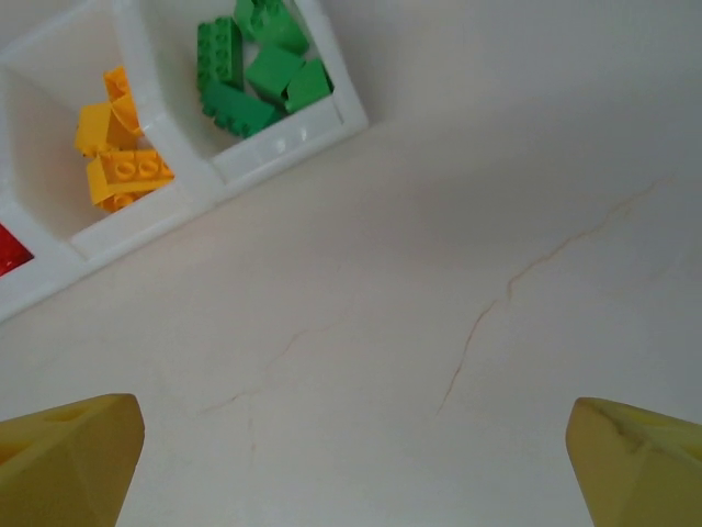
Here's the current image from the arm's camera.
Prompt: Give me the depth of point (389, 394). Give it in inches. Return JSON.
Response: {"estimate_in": 10.3}

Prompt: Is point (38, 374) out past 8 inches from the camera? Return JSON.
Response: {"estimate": true}

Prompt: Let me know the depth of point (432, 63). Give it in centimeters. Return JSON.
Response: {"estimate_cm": 31.4}

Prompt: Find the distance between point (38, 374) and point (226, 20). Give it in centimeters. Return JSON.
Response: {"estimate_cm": 32.1}

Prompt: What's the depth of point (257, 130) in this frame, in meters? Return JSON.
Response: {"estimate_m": 0.302}

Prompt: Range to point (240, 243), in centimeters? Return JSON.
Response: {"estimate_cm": 31.8}

